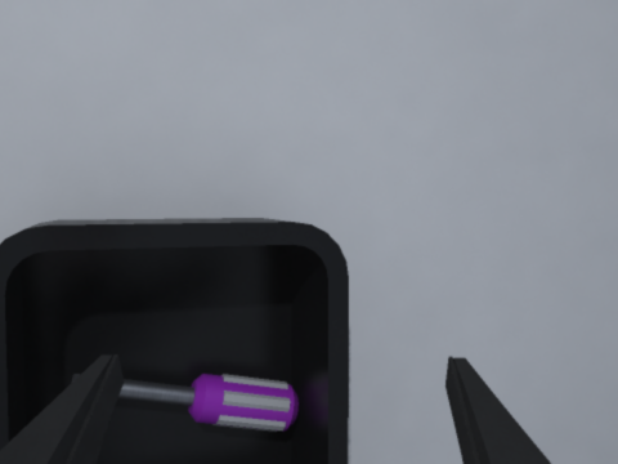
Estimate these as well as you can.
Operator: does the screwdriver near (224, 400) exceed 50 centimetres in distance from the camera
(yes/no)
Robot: no
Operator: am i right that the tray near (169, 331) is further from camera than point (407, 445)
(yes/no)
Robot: no
